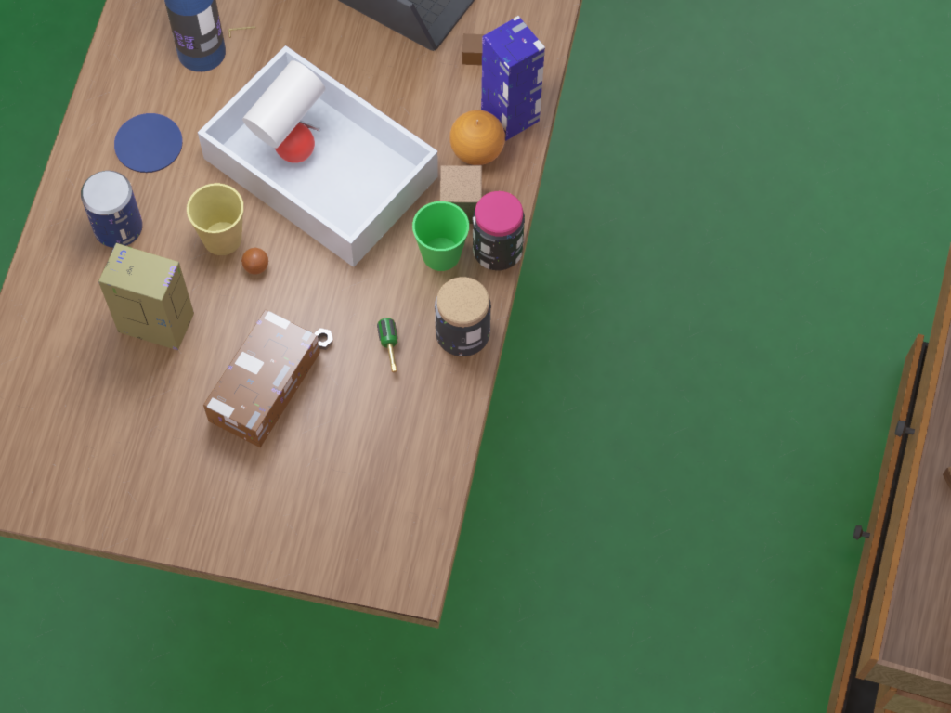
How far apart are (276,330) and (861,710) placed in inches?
53.59

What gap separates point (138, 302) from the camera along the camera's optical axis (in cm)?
255.3

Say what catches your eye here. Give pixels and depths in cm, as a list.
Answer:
- cup (217,217): 274.5 cm

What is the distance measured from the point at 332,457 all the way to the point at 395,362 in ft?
0.548

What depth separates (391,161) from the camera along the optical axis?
110.40 inches

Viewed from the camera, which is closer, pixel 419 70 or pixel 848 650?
pixel 419 70

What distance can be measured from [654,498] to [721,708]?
41.6 centimetres

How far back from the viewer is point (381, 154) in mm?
2809

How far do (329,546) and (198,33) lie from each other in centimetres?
82.0

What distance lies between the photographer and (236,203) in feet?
8.847

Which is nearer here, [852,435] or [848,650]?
[848,650]

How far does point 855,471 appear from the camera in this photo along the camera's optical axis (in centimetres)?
348.8

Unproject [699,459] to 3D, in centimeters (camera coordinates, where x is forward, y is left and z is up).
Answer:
(349.6, -42.9, -19.6)

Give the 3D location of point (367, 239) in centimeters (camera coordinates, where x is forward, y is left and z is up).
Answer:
(270.6, 16.0, 17.4)

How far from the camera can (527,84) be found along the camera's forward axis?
107.05 inches

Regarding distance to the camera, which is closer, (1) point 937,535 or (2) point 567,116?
(1) point 937,535

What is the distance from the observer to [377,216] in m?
2.686

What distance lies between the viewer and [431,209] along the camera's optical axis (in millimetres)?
2685
